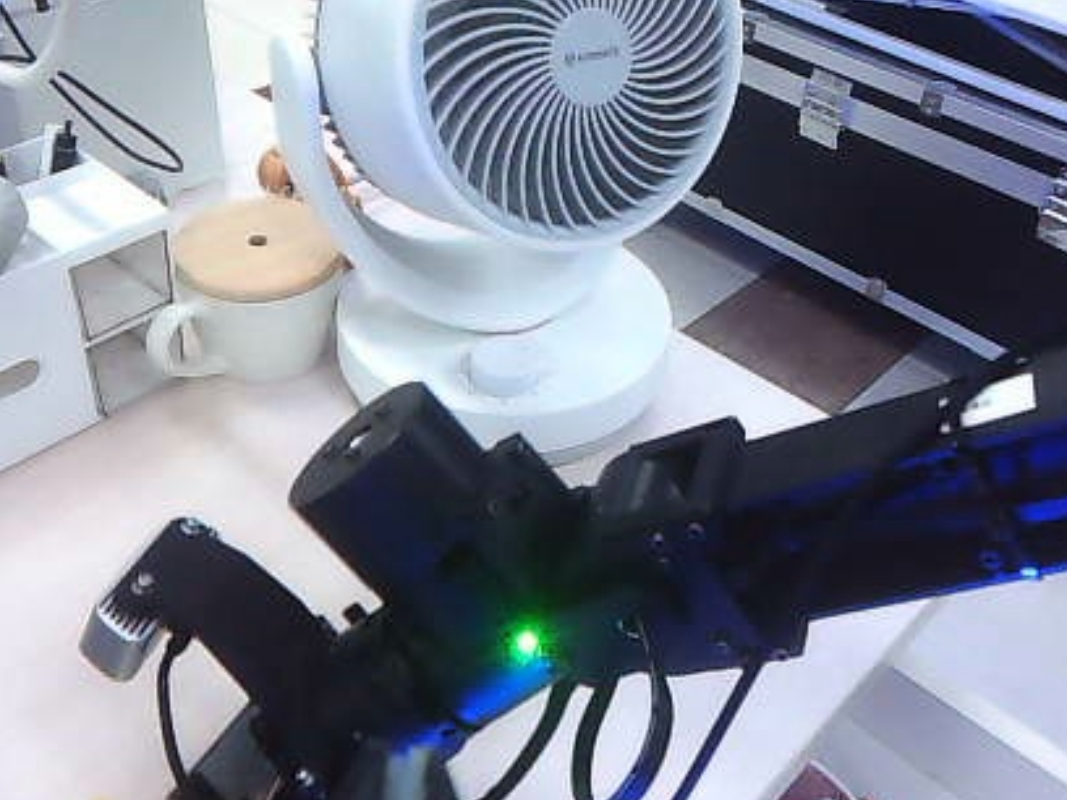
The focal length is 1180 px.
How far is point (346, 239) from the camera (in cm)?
65.5
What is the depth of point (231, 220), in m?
0.73
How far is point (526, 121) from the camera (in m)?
0.57
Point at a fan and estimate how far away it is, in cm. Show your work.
Position in the image: (524, 69)
Opposite edges: (274, 72), (691, 182)
Span in pixels = √((691 − 274)² + (182 − 72)²) = 431 px
Physical span ≈ 22.6 cm
Depth = focal length × physical span ÷ span in pixels = 1180 × 22.6 ÷ 431 = 61.9 cm
